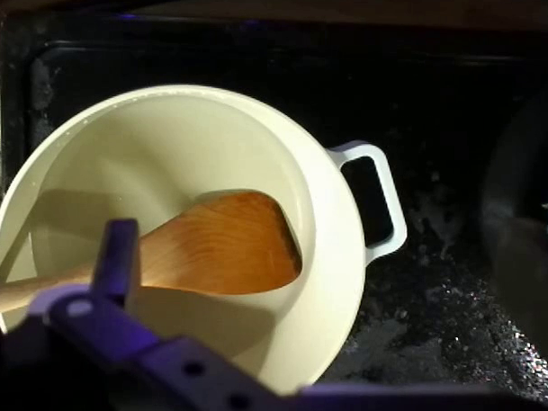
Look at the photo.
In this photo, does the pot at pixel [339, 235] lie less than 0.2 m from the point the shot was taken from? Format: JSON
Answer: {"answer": false}
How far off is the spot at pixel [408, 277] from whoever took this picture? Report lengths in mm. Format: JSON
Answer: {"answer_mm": 591}
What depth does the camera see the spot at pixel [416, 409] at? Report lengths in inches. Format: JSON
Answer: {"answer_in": 4}
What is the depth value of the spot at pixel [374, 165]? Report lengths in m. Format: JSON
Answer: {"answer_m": 0.53}
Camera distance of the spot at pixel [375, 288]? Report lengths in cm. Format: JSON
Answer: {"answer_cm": 59}
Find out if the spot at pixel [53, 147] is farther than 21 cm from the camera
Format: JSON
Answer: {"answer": true}
